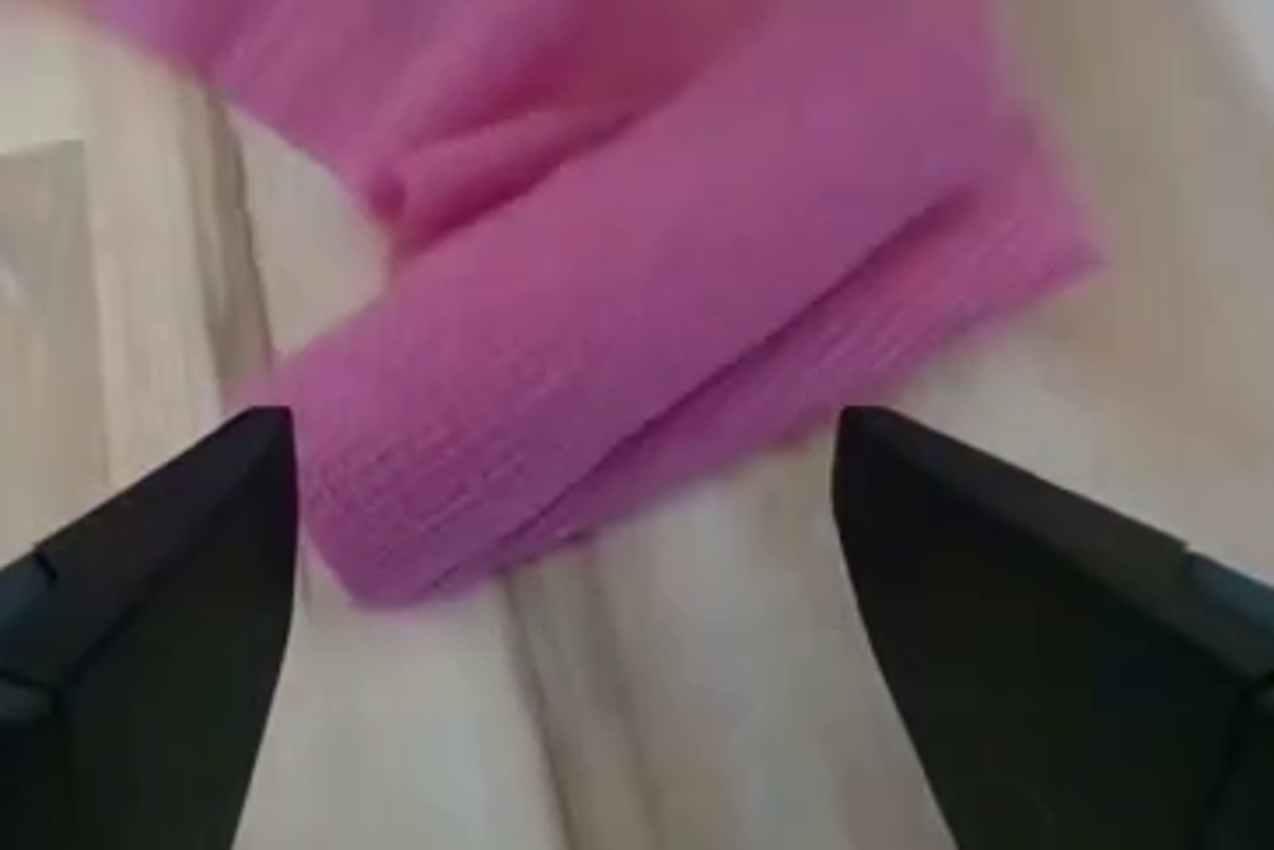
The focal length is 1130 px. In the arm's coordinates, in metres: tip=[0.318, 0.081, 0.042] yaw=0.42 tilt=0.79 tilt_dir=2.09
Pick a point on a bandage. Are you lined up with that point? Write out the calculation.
Bandage: pixel (687, 246)
Going straight down, the gripper lands at: (580, 549)
Gap right in the image ≈ 0.014 m
Gap up in the image ≈ 0.032 m
Image right, in the arm's axes = (cos(yaw), sin(yaw)) = (cos(0.42), sin(0.42)) = (0.913, 0.408)
Image up, in the arm's axes = (-sin(yaw), cos(yaw)) = (-0.408, 0.913)
Move = gap right × image right + gap up × image up = 0.014 × (0.913, 0.408) + 0.032 × (-0.408, 0.913) = (0.000, 0.035) m
Target = tip + move = (0.318, 0.081) + (0.000, 0.035) = (0.318, 0.116) m
Distance to move = √(0.000² + 0.035²) = 0.035 m
Lined up (within 0.02 m)? 0.035 ≥ 0.02, so no
